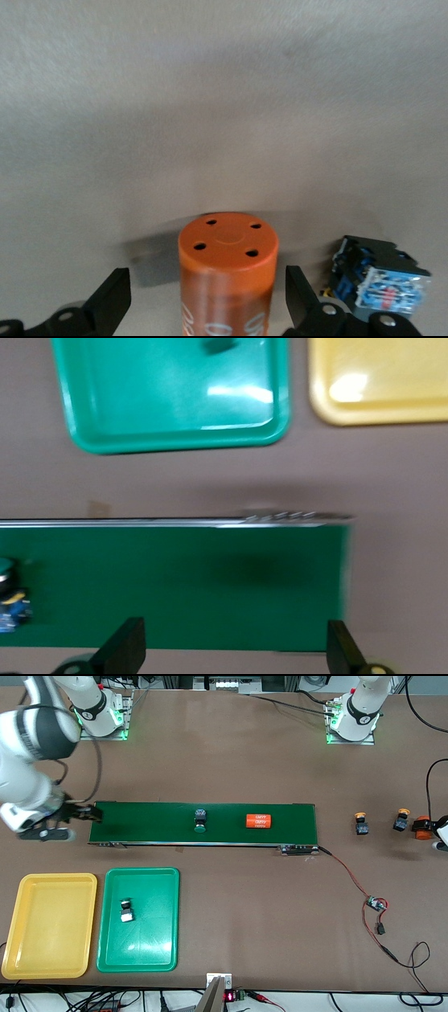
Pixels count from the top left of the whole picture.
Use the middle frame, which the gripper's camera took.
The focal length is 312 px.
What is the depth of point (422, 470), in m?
0.368
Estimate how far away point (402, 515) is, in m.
0.381
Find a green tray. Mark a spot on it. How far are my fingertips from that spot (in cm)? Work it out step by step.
Where the fingertips would meet: pixel (239, 628), depth ≈ 16.4 cm
Green tray: pixel (169, 392), depth ≈ 36.0 cm
Forward = object depth − fingertip depth = 36.0 − 16.4 = 19.6 cm
Right of the fingertips ≈ -9.4 cm
Down from the fingertips ≈ -20.2 cm
Distance = √(forward² + right² + down²) = √(19.6² + (-9.4)² + (-20.2)²) = 29.7 cm
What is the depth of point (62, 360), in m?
0.335
